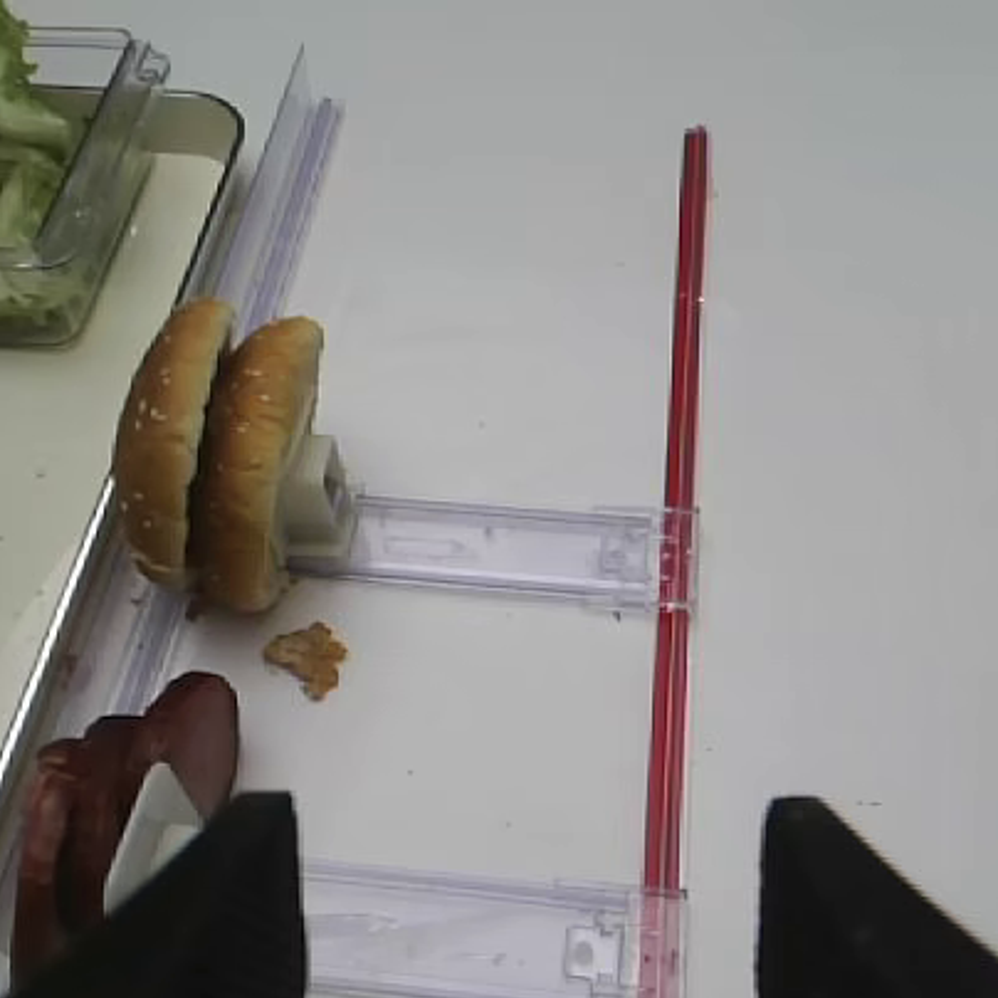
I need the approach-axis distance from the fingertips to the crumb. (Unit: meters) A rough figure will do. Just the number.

0.24

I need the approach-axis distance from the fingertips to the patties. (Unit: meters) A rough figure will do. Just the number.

0.16

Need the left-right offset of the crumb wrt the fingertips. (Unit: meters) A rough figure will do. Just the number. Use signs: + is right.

-0.07

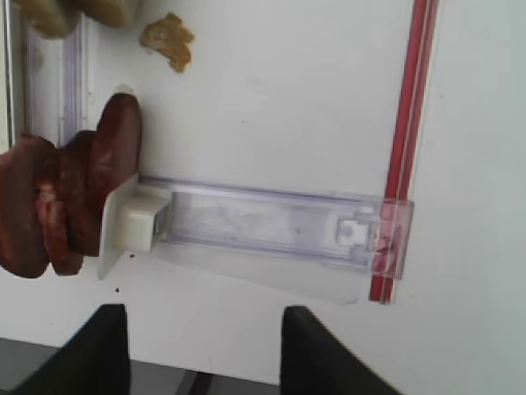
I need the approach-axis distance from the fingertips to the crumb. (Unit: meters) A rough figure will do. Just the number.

0.16

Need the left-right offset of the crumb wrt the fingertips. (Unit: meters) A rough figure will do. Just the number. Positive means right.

-0.02

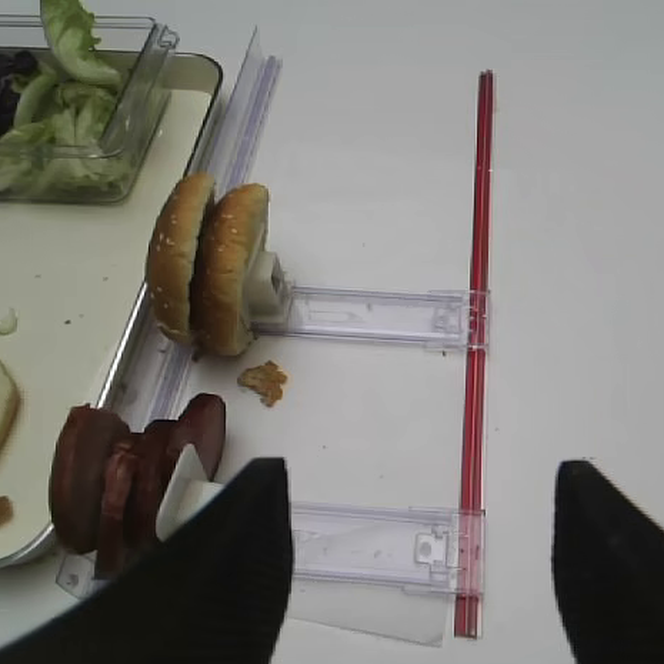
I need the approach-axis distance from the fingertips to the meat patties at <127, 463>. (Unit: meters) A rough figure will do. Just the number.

0.15

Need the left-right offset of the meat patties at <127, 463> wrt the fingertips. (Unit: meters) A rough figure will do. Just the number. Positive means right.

-0.12

